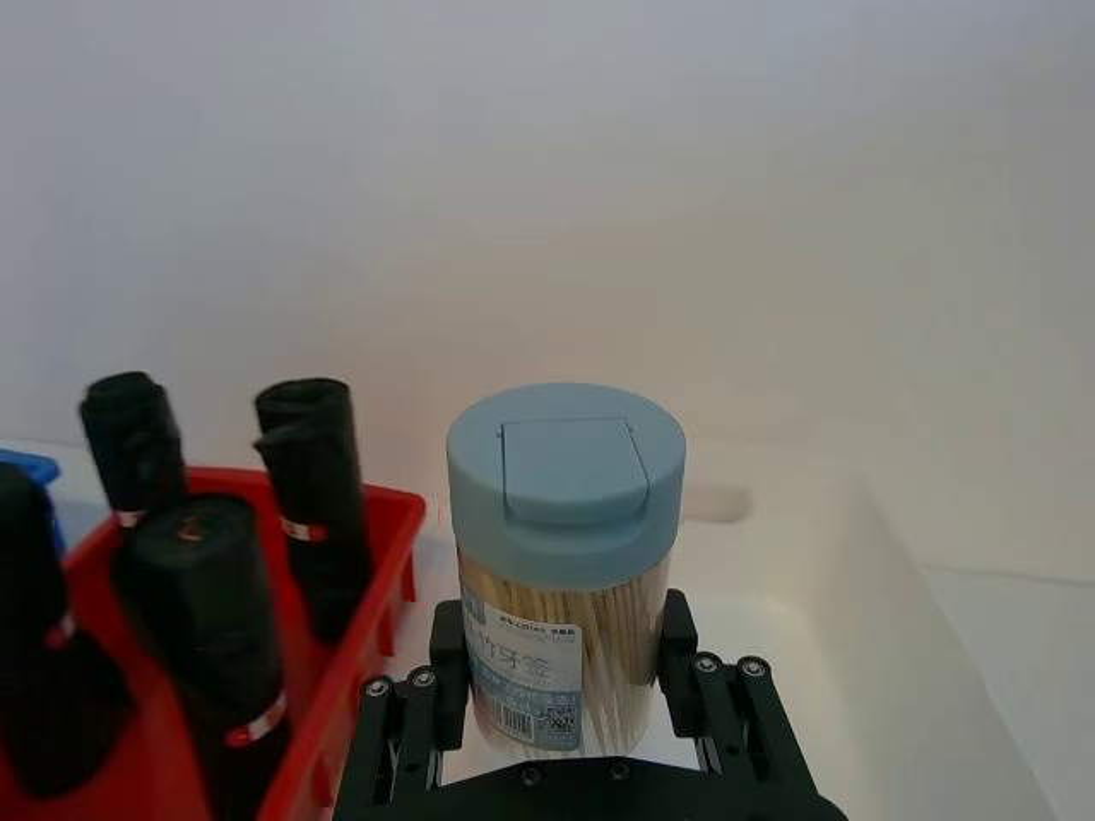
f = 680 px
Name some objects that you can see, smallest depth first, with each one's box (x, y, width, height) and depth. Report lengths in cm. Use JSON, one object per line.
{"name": "black plastic bag roll", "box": [115, 494, 174, 327], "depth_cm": 23.1}
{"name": "black plastic bag roll", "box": [0, 464, 132, 333], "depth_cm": 29.8}
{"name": "black plastic bag roll", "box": [255, 378, 116, 263], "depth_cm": 32.9}
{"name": "red plastic basket", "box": [0, 469, 424, 352], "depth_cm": 32.9}
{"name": "black plastic bag roll", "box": [79, 371, 107, 156], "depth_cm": 33.6}
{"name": "white plastic bin", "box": [392, 443, 662, 378], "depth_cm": 42.8}
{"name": "blue plastic basket", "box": [0, 448, 65, 108], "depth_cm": 42.9}

